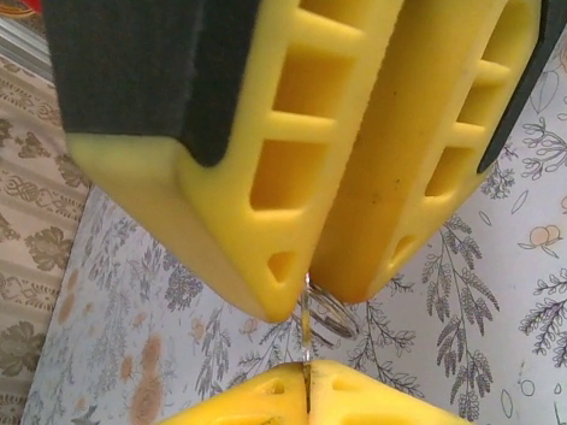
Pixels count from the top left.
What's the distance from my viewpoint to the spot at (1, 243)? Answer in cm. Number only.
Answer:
62.6
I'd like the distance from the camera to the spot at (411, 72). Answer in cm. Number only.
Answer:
7.5
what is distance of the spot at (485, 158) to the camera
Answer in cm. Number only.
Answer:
8.4
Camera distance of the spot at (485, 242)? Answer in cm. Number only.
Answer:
23.4
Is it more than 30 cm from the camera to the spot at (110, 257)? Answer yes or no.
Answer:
Yes
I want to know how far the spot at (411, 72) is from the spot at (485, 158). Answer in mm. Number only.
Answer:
23
